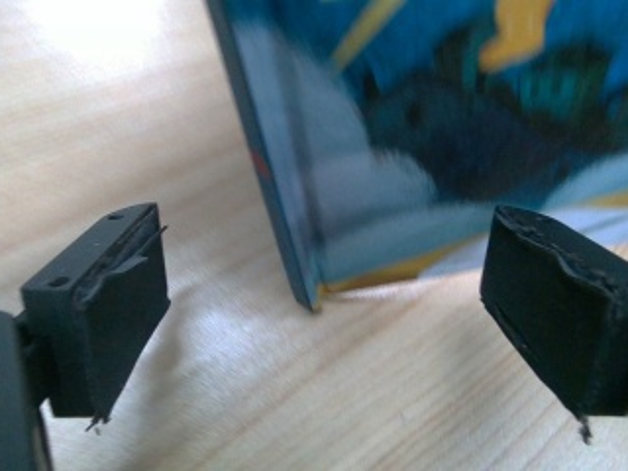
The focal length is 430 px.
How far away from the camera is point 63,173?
0.405 ft

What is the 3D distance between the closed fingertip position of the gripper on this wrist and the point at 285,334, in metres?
0.024

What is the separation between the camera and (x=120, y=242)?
7.9 centimetres

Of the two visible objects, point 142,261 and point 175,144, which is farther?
point 175,144

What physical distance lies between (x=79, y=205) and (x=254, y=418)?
77 millimetres

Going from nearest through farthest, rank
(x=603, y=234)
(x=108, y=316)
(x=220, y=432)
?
1. (x=108, y=316)
2. (x=220, y=432)
3. (x=603, y=234)

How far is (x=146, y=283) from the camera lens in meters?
0.086

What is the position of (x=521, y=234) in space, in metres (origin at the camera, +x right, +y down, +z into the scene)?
(0.042, 0.000, 0.087)

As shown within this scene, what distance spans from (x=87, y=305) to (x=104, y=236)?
18 millimetres

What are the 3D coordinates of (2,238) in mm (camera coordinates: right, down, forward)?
(-85, 1, 112)

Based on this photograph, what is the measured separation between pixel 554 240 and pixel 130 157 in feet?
0.381

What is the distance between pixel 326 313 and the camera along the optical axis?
0.118 meters

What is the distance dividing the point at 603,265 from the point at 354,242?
0.051 meters

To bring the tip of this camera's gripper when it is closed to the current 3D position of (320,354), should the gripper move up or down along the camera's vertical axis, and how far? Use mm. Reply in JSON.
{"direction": "down", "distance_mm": 25}

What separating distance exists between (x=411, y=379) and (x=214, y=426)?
52mm

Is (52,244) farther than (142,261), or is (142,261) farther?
(52,244)

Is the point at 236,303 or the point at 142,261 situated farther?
the point at 236,303

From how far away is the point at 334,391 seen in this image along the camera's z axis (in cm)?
10.9

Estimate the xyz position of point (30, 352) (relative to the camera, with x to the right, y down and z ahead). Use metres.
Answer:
(-0.043, 0.018, 0.062)

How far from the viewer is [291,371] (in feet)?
0.359

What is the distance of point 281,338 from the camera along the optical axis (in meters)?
0.113

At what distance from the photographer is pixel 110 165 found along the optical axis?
12.7 cm

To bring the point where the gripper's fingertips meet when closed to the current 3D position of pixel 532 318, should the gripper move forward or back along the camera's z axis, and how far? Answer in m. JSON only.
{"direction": "back", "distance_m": 0.026}

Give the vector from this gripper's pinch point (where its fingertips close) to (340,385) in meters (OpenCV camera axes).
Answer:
(0.001, 0.032, -0.003)

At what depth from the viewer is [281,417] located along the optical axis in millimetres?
104

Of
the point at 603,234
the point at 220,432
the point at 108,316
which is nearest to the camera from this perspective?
the point at 108,316

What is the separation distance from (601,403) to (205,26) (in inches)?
6.57
